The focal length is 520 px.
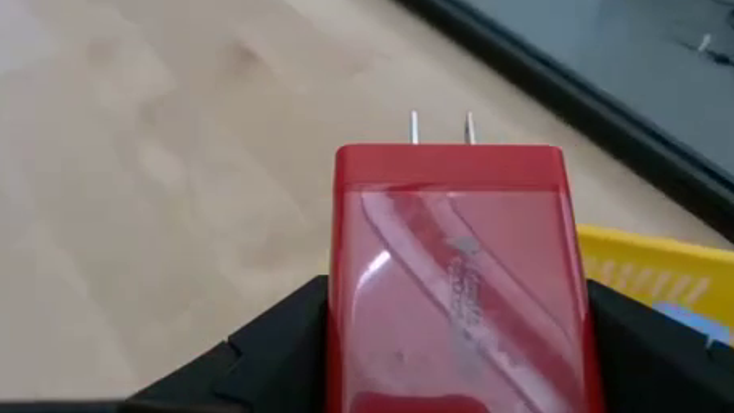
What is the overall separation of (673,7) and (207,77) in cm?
234.9

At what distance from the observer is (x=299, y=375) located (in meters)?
0.077

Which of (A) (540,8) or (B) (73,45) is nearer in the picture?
(B) (73,45)

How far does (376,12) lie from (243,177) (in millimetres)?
172

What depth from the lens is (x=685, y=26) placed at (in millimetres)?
1981

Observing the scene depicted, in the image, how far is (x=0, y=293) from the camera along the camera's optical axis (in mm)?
219

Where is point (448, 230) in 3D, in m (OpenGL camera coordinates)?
(0.014, -0.004, -0.088)

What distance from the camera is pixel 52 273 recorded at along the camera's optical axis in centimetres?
22.6

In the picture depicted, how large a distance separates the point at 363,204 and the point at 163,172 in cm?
20.1

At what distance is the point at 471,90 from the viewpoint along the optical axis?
1.031 feet

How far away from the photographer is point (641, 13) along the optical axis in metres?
2.021

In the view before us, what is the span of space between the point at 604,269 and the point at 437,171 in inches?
4.17

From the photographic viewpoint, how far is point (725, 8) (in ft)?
6.811

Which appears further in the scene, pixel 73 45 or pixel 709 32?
pixel 709 32

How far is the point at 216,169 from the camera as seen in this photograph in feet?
0.872

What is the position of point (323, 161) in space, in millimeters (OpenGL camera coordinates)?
(-22, 23, -273)

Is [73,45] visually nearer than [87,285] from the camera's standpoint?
No
